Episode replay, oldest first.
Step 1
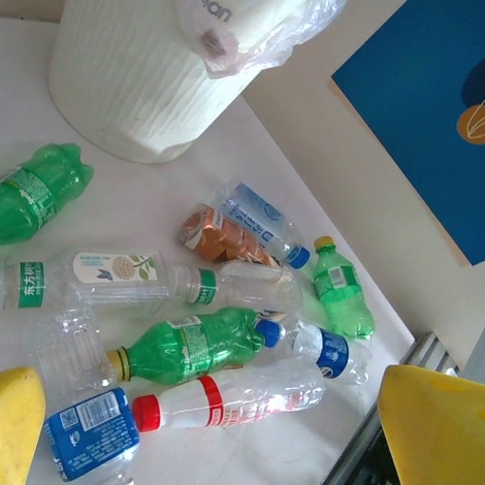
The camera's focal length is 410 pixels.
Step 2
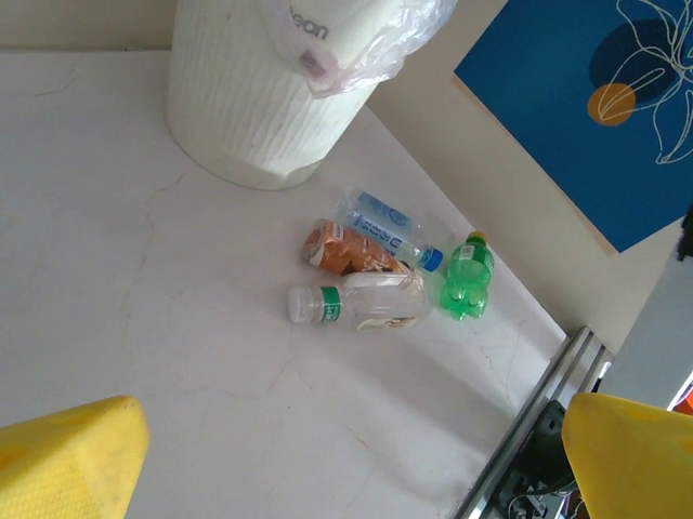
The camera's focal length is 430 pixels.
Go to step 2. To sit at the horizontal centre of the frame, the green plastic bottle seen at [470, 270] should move left.
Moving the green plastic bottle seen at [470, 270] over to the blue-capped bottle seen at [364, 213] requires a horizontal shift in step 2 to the left.
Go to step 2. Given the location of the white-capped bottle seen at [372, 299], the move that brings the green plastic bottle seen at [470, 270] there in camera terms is 14.1 centimetres to the left, 3.0 centimetres down and 10.3 centimetres back.
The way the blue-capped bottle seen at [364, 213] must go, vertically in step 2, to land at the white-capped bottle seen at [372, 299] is down.
